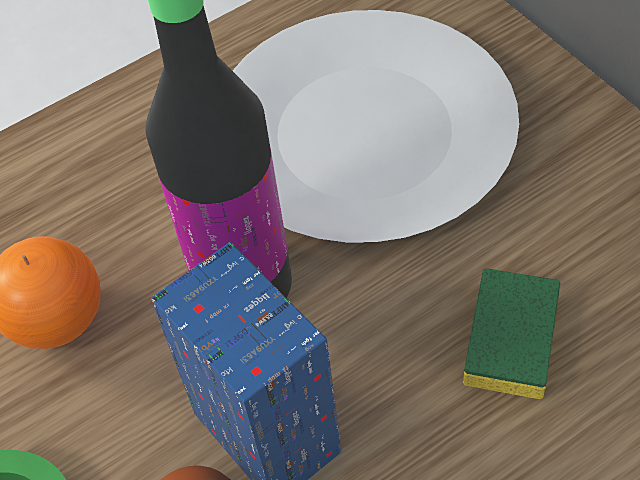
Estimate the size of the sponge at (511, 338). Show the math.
True span ~ 8.9 cm
Edges: (502, 391), (522, 274)
Apparent span = sqrt((522 - 502)**2 + (391 - 274)**2) = 119 px
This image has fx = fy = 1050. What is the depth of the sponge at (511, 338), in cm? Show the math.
Depth = focal length * true span / apparent span = 1050 * 8.9 / 119 = 78.5 cm
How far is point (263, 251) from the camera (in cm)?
73.5
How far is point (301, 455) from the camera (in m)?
0.685
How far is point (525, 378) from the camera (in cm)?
72.5
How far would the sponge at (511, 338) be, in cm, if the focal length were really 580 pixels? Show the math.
Depth = focal length * true span / apparent span = 580 * 8.9 / 119 = 43.4 cm
